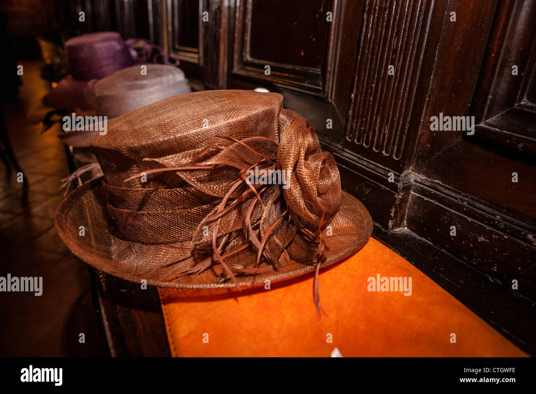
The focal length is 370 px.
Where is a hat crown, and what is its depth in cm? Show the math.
Pixel: (182, 128)
Edges: (96, 153), (282, 98)
Size in the image = √((282 - 96)² + (153 - 98)²) = 194 px
True size ≈ 21.2 cm
Depth = focal length × true size / size in the image = 370 × 21.2 / 194 = 40.4 cm
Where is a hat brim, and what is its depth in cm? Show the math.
Pixel: (170, 256)
Edges: (61, 237), (363, 245)
Size in the image = √((363 - 61)² + (245 - 237)²) = 302 px
True size ≈ 34.8 cm
Depth = focal length × true size / size in the image = 370 × 34.8 / 302 = 42.6 cm
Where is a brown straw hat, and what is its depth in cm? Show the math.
Pixel: (212, 195)
Edges: (59, 206), (353, 197)
Size in the image = √((353 - 59)² + (206 - 197)²) = 294 px
True size ≈ 32.9 cm
Depth = focal length × true size / size in the image = 370 × 32.9 / 294 = 41.4 cm
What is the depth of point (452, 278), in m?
0.481
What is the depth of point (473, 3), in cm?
45.6
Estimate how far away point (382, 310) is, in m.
0.404
